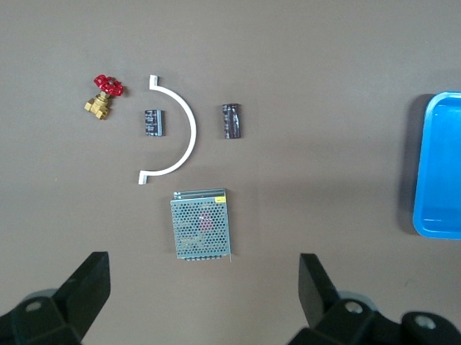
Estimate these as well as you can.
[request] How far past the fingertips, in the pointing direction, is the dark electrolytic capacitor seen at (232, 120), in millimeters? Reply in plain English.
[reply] In the pointing direction, the distance still to close between the jaws and the dark electrolytic capacitor seen at (232, 120) is 417 mm.
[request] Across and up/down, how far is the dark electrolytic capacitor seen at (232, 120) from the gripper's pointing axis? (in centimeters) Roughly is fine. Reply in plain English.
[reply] To line the gripper up with the dark electrolytic capacitor seen at (232, 120) in its own frame, it should move 2 cm to the right and 8 cm up.
